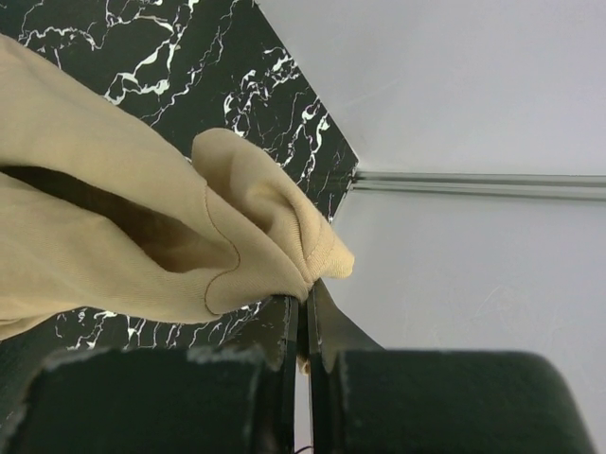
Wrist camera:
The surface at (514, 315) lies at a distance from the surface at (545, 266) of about 81 millimeters.
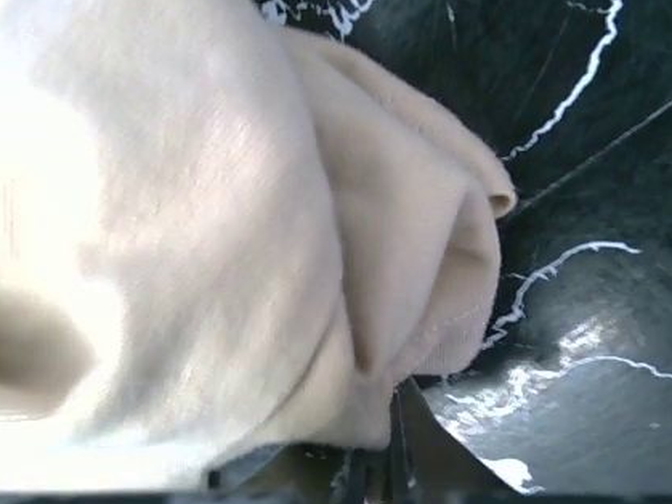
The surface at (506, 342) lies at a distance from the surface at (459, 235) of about 35 millimeters.
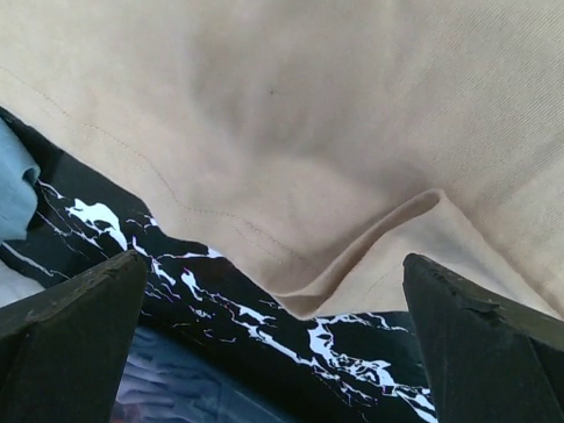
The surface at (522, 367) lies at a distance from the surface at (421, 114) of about 85 millimeters.
